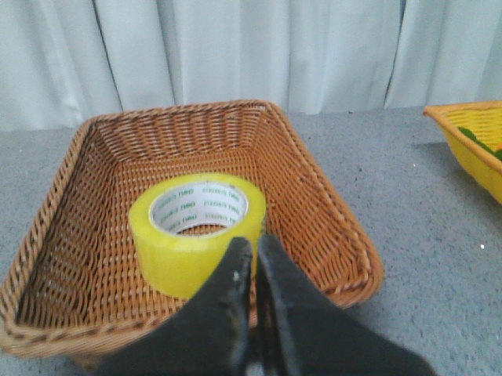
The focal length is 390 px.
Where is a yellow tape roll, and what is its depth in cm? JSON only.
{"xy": [176, 262], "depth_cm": 27.8}
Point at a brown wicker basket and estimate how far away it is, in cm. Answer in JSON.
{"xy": [77, 299], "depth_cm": 29.3}
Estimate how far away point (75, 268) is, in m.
0.311
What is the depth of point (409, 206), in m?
0.419
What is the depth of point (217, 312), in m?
0.069
